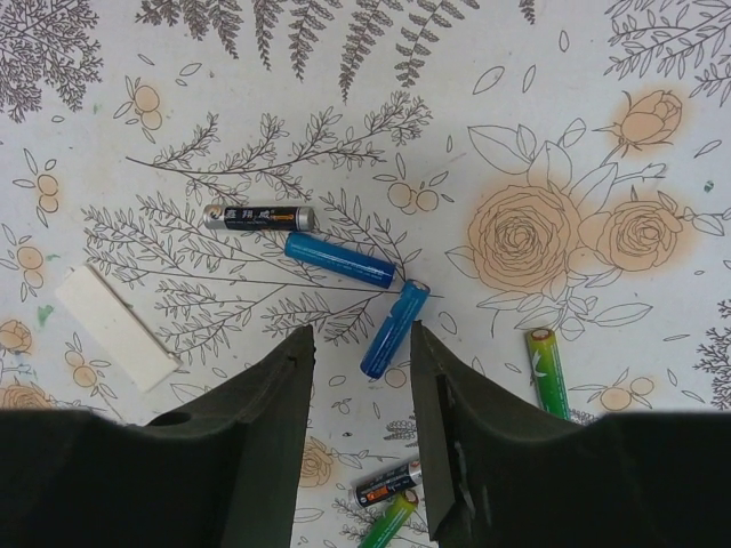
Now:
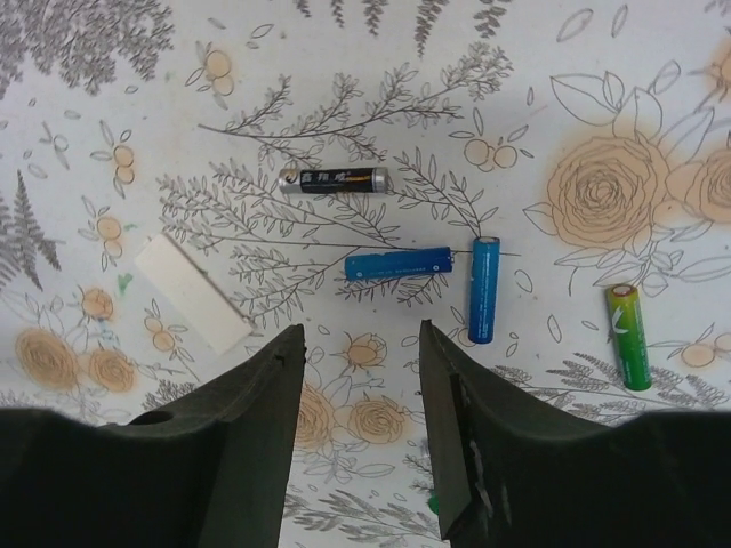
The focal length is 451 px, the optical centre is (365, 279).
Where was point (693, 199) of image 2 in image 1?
[604, 247]
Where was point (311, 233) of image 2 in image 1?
[238, 269]
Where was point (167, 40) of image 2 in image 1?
[95, 73]
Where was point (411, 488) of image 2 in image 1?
[341, 533]
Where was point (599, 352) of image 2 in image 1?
[522, 394]
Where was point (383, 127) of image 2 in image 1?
[309, 167]
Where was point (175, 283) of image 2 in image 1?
[98, 316]
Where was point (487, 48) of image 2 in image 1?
[407, 97]
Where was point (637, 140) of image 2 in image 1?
[550, 190]
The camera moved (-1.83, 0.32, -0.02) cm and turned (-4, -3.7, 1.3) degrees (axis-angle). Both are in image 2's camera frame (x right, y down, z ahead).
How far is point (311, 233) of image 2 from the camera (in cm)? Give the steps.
Match in image 1: (238, 269)
Lens distortion: small
With the camera's turn undone = (238, 269) rotated by (4, 3.7, -1.3) degrees = (268, 240)
Parallax in x = 268 - 311 = -43 px
Pixels from centre = 268 - 365 = -97 px
Depth = (focal length * move right - pixels from centre * move ahead) / parallax = (451 * (-1.83) - (-97) * (-0.02)) / (-43) = (-825.33 - 1.94) / (-43) = -827.27 / (-43) = 19.2 cm
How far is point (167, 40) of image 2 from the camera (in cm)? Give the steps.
Match in image 1: (95, 73)
Lens distortion: small
With the camera's turn undone = (95, 73) rotated by (4, 3.7, -1.3) degrees = (120, 48)
Parallax in x = 120 - 167 = -47 px
Pixels from centre = 120 - 365 = -245 px
Depth = (focal length * move right - pixels from centre * move ahead) / parallax = (451 * (-1.83) - (-245) * (-0.02)) / (-47) = (-825.33 - 4.9) / (-47) = -830.23 / (-47) = 17.7 cm
